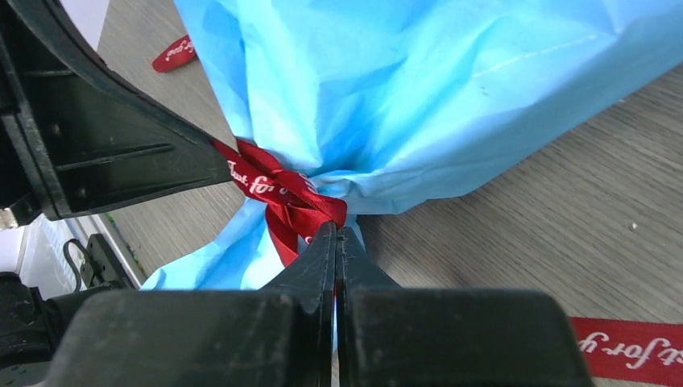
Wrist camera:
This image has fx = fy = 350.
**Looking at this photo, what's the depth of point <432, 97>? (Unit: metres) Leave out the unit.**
0.123

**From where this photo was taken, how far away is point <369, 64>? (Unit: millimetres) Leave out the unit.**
128

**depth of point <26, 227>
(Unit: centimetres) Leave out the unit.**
55.9

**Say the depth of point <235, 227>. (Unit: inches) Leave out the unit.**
7.2

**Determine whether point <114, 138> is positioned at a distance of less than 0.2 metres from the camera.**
Yes

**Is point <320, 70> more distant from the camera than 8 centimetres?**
Yes

